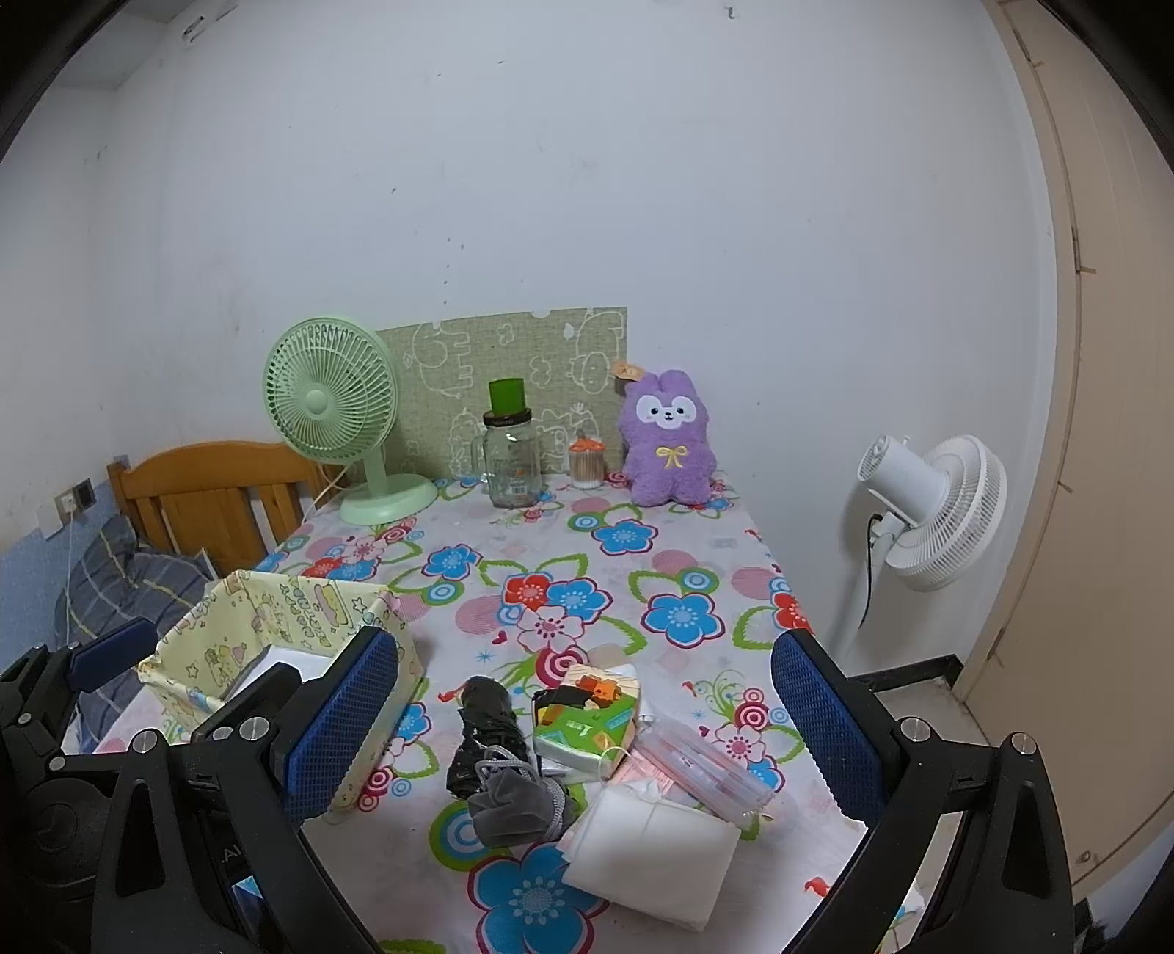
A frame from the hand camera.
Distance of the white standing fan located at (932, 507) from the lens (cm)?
58.6 cm.

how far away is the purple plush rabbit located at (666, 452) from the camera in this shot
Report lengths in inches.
Maybe 25.4 in.

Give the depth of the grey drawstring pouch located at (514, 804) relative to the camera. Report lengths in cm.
It's 20.8 cm away.

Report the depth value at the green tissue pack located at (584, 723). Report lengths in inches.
Around 10.4 in.

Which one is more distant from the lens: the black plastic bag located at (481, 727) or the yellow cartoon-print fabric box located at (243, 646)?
The yellow cartoon-print fabric box lies farther out.

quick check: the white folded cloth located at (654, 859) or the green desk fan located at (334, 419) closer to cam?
That would be the white folded cloth.

